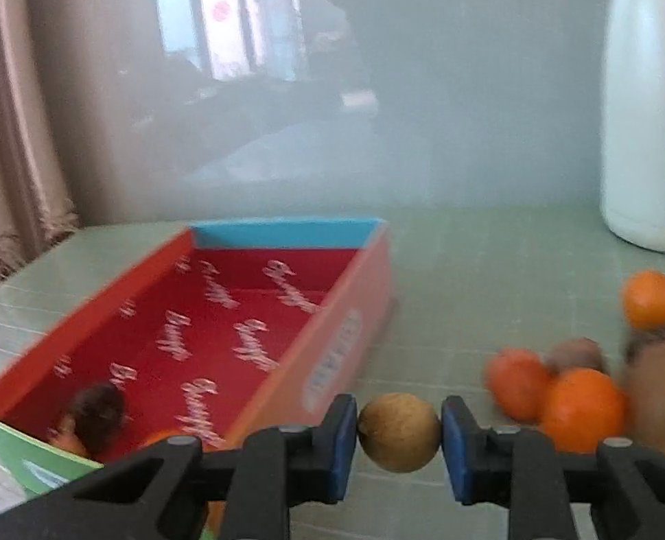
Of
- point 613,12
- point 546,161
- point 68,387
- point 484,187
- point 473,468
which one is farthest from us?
point 484,187

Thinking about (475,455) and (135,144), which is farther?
(135,144)

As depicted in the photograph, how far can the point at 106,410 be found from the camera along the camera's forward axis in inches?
9.62

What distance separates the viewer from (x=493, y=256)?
0.377 m

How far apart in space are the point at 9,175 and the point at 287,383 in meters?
0.674

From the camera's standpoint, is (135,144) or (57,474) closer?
(57,474)

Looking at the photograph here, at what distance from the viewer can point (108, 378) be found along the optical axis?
0.304 metres

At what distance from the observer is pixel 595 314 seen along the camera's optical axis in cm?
28.4

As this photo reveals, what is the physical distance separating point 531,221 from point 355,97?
21.8 centimetres

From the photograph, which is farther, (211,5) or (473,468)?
(211,5)

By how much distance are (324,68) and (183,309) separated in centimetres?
28.9

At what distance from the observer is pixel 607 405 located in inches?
6.94

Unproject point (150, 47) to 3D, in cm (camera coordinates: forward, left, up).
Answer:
(57.4, 23.6, 27.9)

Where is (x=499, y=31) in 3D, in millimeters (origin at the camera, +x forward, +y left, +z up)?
(420, -150, 225)

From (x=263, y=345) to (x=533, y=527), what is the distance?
27.3cm

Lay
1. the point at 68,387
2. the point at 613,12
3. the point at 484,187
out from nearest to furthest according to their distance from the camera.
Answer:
1. the point at 68,387
2. the point at 613,12
3. the point at 484,187

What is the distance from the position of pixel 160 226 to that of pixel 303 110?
0.224 meters

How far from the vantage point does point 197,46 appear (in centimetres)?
54.9

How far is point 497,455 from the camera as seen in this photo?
8.8cm

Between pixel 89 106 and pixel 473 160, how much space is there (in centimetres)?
53.4

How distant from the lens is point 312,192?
0.571 meters

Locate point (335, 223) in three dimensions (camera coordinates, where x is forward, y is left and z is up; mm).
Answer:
(342, -2, 31)

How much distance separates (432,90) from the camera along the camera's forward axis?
471mm
